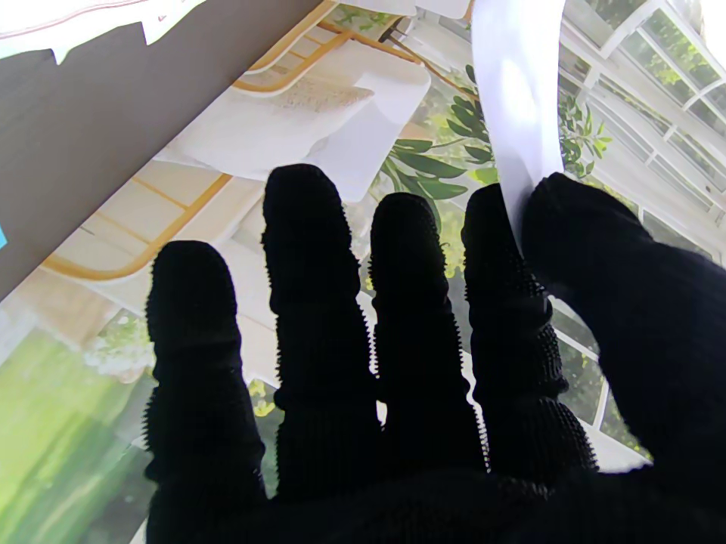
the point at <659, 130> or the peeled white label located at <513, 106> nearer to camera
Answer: The peeled white label located at <513, 106>.
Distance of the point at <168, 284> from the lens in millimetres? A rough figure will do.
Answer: Roughly 111 mm.
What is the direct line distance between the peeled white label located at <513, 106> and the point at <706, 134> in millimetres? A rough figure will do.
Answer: Roughly 1282 mm.
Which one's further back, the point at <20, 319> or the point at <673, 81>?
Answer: The point at <673, 81>.
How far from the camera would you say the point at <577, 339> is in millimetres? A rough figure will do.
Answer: Roughly 552 mm.
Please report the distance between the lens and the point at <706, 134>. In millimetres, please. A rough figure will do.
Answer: Roughly 975 mm.
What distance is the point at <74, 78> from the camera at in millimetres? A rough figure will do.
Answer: Roughly 283 mm.
